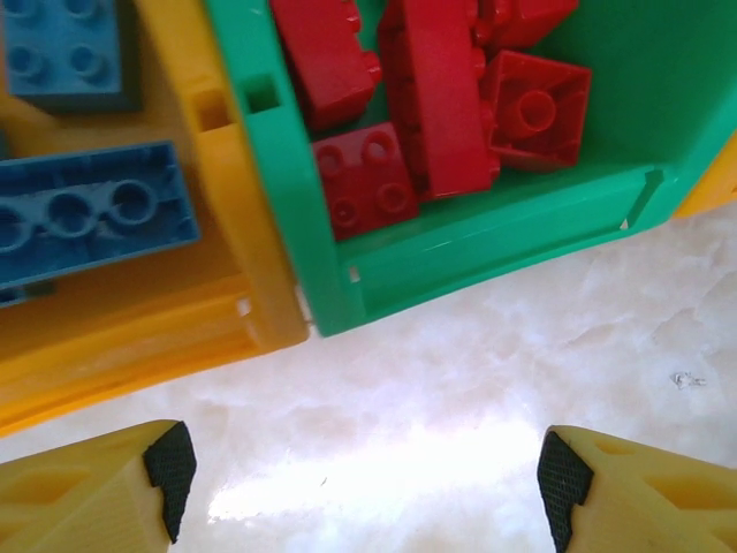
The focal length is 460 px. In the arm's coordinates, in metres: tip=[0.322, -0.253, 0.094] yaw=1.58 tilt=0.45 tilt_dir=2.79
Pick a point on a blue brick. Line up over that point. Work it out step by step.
Blue brick: at (77, 212)
Spot straight below the gripper: (329, 364)
Offset right in the image ≈ -0.074 m
Offset up in the image ≈ 0.052 m
Image right, in the arm's axes = (cos(yaw), sin(yaw)) = (cos(1.58), sin(1.58)) = (-0.009, 1.000)
Image up, in the arm's axes = (-sin(yaw), cos(yaw)) = (-1.000, -0.009)
Move = offset right · image right + offset up · image up = -0.074 · (-0.009, 1.000) + 0.052 · (-1.000, -0.009) = (-0.051, -0.074) m
Goal = tip + move = (0.322, -0.253) + (-0.051, -0.074) = (0.271, -0.327) m
Length of the move = √((-0.051)² + (-0.074)²) = 0.090 m
Lined up to begin with (within 0.02 m)? 0.090 ≥ 0.02, so no
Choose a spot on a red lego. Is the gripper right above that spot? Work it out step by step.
Red lego: at (366, 184)
Spot straight below the gripper: (329, 364)
Offset right in the image ≈ 0.009 m
Offset up in the image ≈ 0.062 m
Image right, in the arm's axes = (cos(yaw), sin(yaw)) = (cos(1.58), sin(1.58)) = (-0.009, 1.000)
Image up, in the arm's axes = (-sin(yaw), cos(yaw)) = (-1.000, -0.009)
Move = offset right · image right + offset up · image up = 0.009 · (-0.009, 1.000) + 0.062 · (-1.000, -0.009) = (-0.062, 0.008) m
Goal = tip + move = (0.322, -0.253) + (-0.062, 0.008) = (0.260, -0.245) m
Length of the move = √((-0.062)² + 0.008²) = 0.063 m
Lined up (within 0.02 m)? 0.063 ≥ 0.02, so no
